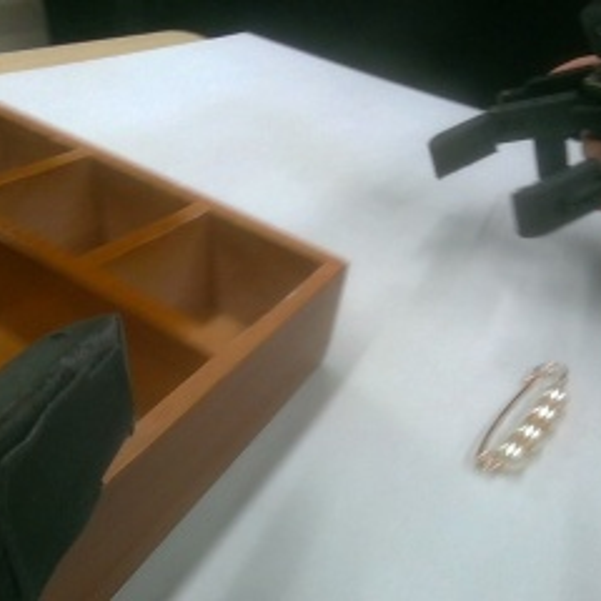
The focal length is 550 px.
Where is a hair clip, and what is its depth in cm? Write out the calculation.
Position in the image: (522, 416)
Opposite edges: (507, 406), (547, 437)
Apparent span = sqrt((547 - 507)**2 + (437 - 406)**2) = 51 px
True span ~ 2.0 cm
Depth = focal length * true span / apparent span = 550 * 2.0 / 51 = 21.6 cm
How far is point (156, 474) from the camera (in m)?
0.136
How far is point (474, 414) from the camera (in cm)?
22.6
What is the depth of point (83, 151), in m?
0.232
